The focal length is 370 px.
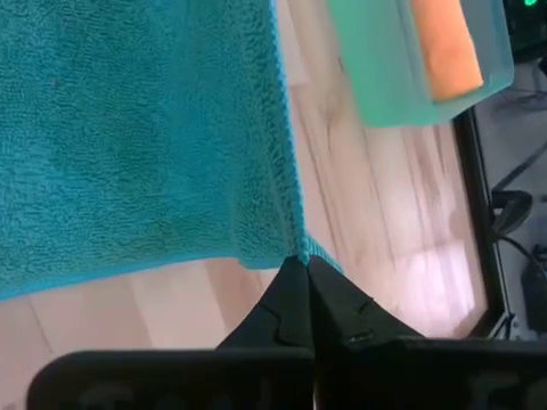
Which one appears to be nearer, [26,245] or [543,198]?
[26,245]

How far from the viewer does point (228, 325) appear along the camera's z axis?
230 millimetres

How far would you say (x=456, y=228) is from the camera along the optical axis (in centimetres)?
43.6

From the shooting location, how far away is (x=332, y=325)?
0.07 meters

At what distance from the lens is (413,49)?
0.904ft

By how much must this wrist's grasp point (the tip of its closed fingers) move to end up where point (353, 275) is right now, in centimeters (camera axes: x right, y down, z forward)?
(6.0, 4.0, 20.3)

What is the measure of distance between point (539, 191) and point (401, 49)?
3089 millimetres

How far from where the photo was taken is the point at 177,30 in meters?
0.19

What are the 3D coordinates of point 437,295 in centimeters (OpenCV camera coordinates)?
(17.5, 9.7, 40.0)

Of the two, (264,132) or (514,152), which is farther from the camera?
(514,152)

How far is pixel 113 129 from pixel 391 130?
261 mm

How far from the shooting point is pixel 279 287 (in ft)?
0.27

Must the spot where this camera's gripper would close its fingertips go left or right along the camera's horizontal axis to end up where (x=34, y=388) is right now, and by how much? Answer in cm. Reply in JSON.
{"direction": "left", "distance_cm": 3.0}

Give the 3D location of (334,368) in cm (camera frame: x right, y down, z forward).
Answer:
(1.2, 3.2, 7.2)

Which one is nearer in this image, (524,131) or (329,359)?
(329,359)

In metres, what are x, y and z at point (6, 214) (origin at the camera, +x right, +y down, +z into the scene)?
(-0.116, 0.004, 0.156)

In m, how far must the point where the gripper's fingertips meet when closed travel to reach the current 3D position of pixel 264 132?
0.05

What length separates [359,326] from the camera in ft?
0.22

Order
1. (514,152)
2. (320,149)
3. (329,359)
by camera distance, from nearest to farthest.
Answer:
(329,359), (320,149), (514,152)

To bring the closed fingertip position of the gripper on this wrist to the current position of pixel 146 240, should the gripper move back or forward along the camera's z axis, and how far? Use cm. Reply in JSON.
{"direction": "forward", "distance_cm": 8.3}

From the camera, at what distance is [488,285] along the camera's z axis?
47.7 cm

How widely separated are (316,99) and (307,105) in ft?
0.04

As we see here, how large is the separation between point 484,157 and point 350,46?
24.8cm

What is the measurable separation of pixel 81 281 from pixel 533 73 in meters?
3.00

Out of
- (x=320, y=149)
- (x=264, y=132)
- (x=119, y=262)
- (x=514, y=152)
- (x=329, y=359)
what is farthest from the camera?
(x=514, y=152)

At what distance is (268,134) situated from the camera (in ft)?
0.44

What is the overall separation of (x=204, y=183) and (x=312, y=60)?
0.502 ft
